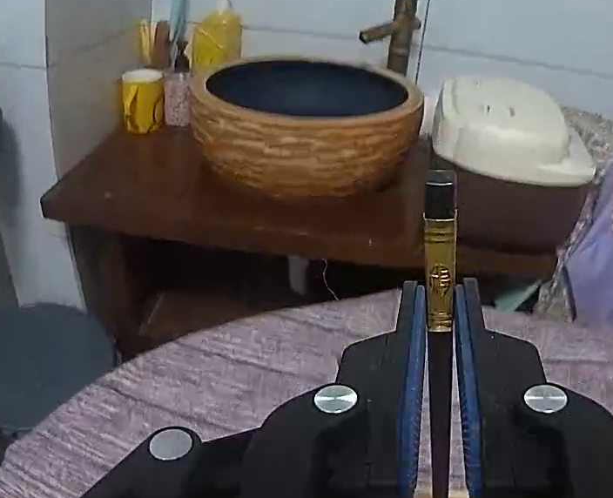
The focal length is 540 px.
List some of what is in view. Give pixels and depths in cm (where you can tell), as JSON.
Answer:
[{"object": "wooden counter", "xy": [231, 204], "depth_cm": 78.3}, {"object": "woven basin", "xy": [306, 125], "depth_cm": 68.0}, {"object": "gold band", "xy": [440, 265]}, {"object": "round purple-grey table", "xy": [178, 413], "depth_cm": 46.0}, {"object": "rice cooker", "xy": [509, 134], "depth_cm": 60.0}]

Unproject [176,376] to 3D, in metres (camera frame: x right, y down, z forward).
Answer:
(-0.128, 0.123, 0.496)

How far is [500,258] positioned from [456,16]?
547 mm

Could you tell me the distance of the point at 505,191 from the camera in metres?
0.629

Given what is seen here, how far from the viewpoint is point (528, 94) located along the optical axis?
725 mm

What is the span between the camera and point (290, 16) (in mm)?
1010

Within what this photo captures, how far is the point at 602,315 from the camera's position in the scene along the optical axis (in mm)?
682

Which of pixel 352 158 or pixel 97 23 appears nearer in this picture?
pixel 352 158

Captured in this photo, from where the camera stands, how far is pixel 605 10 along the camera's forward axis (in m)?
0.900

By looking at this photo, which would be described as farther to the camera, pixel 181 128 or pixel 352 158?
pixel 181 128

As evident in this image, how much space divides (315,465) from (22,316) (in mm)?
1003

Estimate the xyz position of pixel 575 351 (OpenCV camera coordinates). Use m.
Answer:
(0.281, 0.119, 0.518)

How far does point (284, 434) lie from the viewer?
0.075 meters

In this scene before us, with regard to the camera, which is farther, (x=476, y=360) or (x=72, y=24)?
(x=72, y=24)

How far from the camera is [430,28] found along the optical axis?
98.4 centimetres

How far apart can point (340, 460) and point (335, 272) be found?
911 mm

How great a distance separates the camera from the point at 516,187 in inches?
24.40

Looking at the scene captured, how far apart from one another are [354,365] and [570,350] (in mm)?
512
